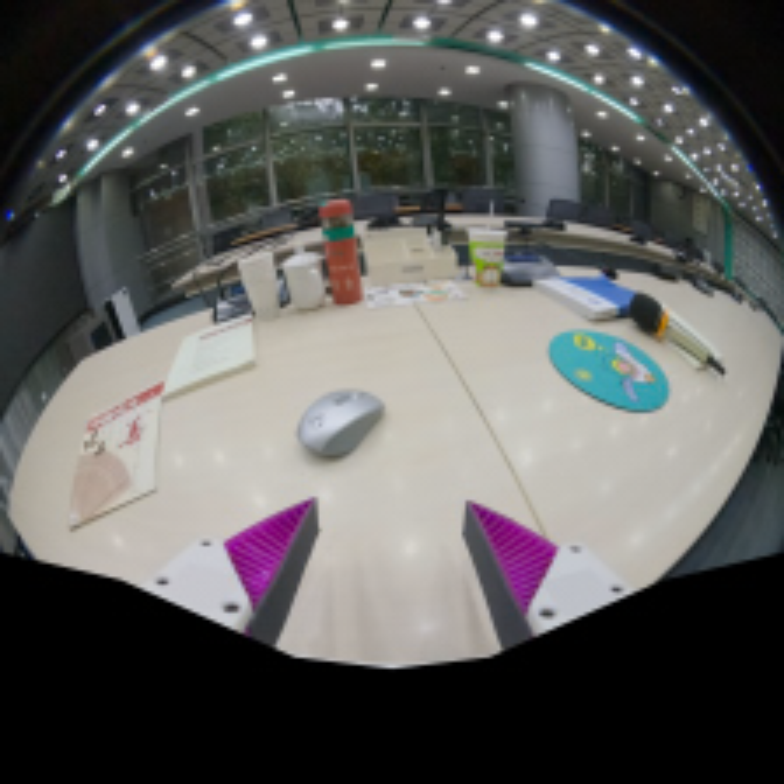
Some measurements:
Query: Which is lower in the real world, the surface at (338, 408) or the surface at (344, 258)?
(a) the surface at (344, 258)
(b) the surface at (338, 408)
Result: b
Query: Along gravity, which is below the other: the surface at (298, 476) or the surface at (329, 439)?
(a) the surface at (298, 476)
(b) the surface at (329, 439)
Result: a
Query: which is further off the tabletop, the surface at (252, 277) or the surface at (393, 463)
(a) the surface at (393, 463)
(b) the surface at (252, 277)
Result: b
